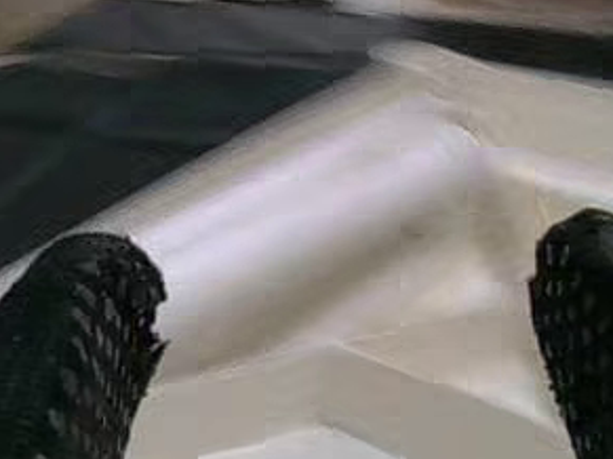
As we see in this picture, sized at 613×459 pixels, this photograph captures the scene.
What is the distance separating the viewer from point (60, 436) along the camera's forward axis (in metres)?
0.065

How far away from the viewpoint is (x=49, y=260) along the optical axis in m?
0.091

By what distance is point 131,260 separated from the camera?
95mm

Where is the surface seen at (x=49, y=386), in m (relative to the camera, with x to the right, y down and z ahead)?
(-0.021, 0.013, 0.067)

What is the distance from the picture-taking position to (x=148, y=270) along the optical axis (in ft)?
0.323

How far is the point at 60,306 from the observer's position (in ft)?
0.260

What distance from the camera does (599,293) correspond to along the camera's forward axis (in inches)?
3.36

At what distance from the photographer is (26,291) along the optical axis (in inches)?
3.28

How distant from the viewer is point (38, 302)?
80 millimetres

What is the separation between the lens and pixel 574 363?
0.090 meters
